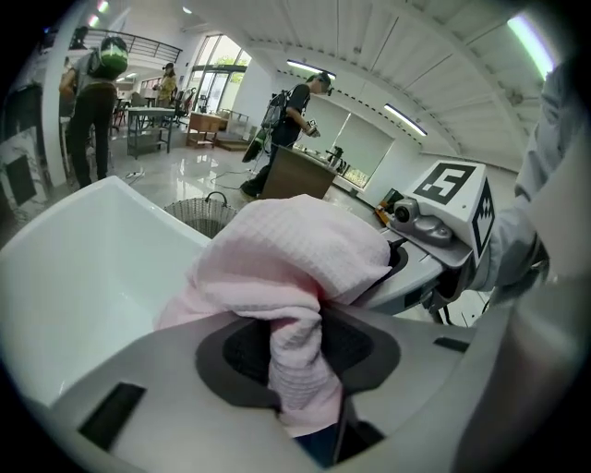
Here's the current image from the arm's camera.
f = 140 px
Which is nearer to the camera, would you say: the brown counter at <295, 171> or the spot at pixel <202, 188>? It looks like the brown counter at <295, 171> is nearer.
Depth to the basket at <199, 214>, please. Approximately 0.70 meters.
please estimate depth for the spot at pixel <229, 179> Estimated at 1.87 meters.
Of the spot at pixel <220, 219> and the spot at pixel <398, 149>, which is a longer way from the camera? That's the spot at pixel <398, 149>.
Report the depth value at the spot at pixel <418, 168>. Estimated at 3.69 meters.
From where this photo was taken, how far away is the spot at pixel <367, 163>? Estimated at 4.33 meters.
